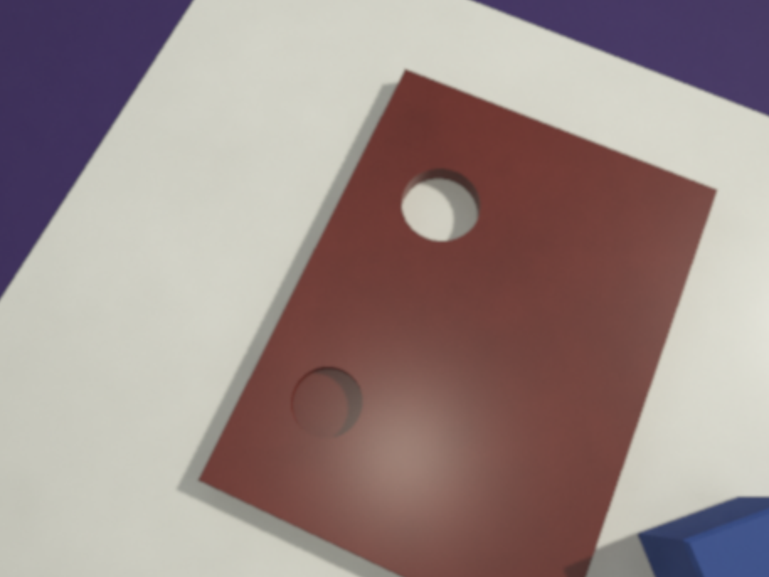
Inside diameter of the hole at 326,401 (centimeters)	2.6
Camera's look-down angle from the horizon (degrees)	73
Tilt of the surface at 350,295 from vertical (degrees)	90
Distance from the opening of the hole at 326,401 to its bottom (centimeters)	0.5
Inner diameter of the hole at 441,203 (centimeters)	3.1
